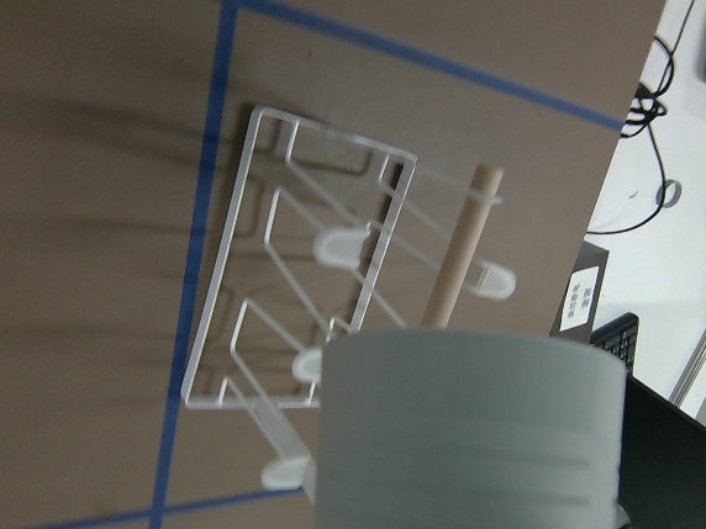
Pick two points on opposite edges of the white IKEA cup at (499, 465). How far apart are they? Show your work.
Actual span ≈ 6.0 cm
Edges: (318, 457), (616, 471)
Apparent span = √((616 - 318)² + (471 - 457)²) = 298 px
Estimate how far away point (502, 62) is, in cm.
46.6
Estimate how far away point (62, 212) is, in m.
0.343
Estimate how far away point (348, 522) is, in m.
0.107
